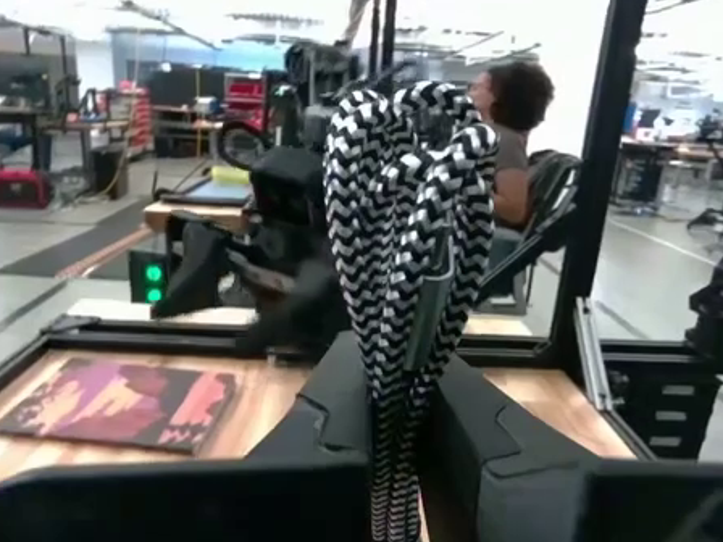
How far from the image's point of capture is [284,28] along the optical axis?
4.922 meters

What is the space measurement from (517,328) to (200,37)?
16.298ft

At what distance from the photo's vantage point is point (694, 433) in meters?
0.773

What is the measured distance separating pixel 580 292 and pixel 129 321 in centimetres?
65.3

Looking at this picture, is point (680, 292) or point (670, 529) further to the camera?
point (680, 292)

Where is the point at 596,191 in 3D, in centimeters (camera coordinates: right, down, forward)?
(30.5, -10.4, 68.1)

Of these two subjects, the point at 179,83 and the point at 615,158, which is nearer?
the point at 615,158

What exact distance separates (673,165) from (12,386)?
6054 mm

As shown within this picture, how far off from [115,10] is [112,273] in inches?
114.60

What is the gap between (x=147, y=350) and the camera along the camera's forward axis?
0.713 m

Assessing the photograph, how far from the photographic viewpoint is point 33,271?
3281 millimetres

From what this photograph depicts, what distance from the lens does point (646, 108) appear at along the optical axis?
4.905m

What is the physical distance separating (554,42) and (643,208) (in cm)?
201.9

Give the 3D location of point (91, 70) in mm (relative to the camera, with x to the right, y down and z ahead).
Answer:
(-2601, -1932, 4955)

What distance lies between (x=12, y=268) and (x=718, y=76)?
5.916 meters

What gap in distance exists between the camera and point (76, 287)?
3077 mm

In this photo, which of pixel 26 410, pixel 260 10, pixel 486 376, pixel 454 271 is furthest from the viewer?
pixel 260 10

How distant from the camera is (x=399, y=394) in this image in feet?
0.285

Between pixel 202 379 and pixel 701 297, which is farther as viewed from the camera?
pixel 701 297

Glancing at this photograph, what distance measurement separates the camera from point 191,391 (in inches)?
24.62

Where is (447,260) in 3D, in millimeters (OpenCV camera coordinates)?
(13, -2, 78)

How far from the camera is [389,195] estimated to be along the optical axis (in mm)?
80

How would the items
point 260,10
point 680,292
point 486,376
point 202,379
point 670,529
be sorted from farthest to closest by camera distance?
point 260,10, point 680,292, point 486,376, point 202,379, point 670,529
